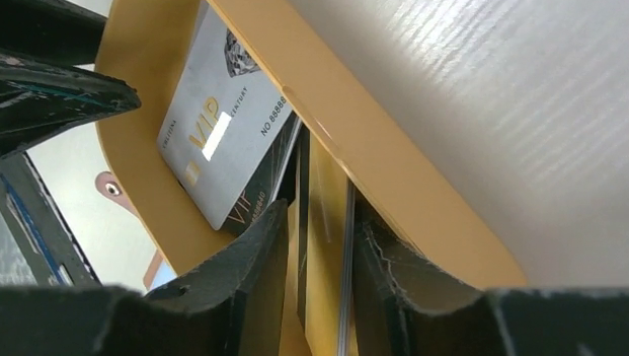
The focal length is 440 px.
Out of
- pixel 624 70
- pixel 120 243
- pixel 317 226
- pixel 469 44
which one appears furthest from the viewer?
pixel 120 243

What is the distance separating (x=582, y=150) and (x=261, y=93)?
0.331ft

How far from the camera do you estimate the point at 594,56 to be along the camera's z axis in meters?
0.108

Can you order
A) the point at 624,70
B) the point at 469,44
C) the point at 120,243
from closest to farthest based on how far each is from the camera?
the point at 624,70
the point at 469,44
the point at 120,243

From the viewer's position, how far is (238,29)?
0.405 feet

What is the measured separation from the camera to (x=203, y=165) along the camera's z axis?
186 millimetres

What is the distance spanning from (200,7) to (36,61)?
6.0 centimetres

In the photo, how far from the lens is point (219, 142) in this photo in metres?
0.176

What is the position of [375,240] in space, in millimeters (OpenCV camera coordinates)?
(15, 15, 106)

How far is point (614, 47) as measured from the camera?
10.4 centimetres

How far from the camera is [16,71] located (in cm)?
14.3

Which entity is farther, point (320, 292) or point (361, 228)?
point (320, 292)

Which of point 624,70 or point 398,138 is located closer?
point 624,70

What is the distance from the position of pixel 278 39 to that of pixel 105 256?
261 millimetres

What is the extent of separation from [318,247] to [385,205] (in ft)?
0.157

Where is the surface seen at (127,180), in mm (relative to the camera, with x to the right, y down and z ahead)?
(-84, 1, 198)

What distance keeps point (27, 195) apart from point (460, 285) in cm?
43.5

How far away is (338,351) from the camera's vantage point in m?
0.150

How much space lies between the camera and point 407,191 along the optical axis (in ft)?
0.392

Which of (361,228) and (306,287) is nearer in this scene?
(361,228)

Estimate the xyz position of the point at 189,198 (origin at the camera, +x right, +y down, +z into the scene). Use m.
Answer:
(-0.056, 0.009, 0.197)

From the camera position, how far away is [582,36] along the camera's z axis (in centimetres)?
10.8

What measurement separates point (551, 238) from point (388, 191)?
5.3cm
